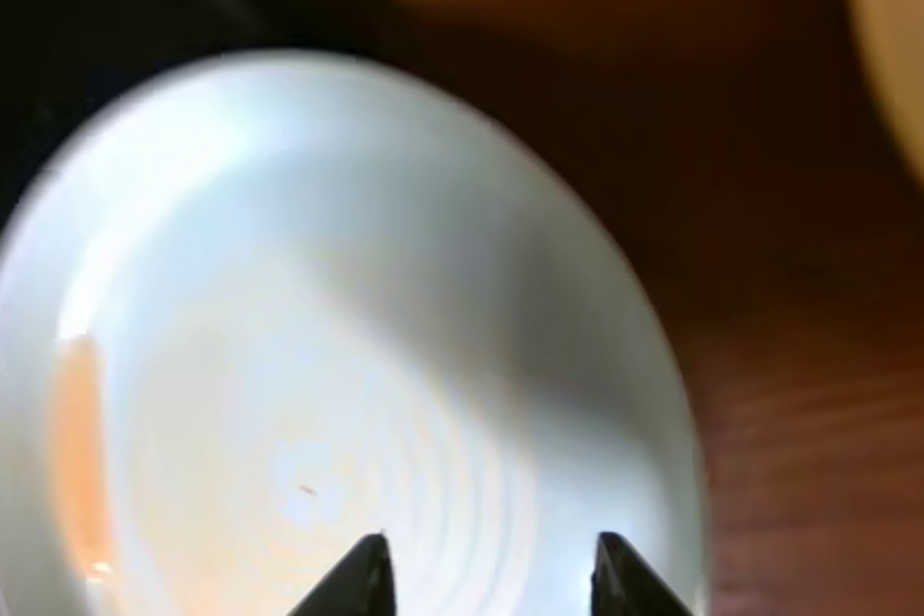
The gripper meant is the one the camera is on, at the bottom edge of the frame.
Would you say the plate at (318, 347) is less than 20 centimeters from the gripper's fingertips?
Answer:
Yep.
